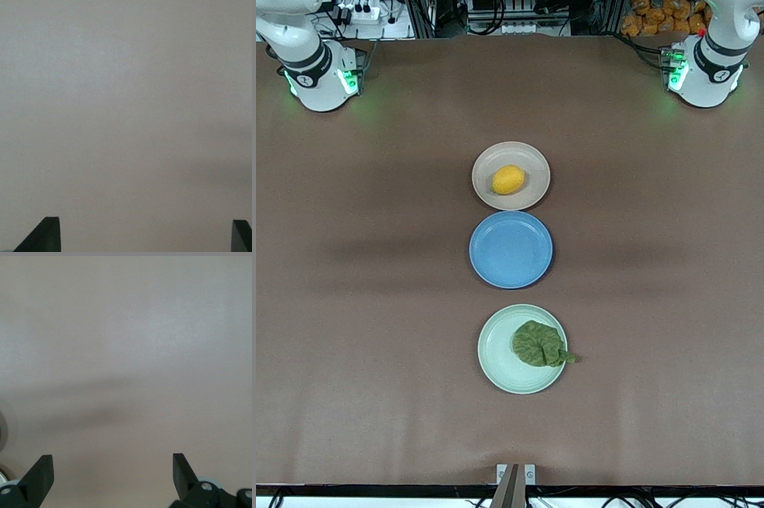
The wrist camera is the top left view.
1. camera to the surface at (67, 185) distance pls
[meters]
0.648
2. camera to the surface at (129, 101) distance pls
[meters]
0.612
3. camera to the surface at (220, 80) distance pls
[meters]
0.584
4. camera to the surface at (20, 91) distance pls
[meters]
0.637
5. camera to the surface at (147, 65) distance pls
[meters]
0.599
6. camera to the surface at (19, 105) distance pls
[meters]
0.641
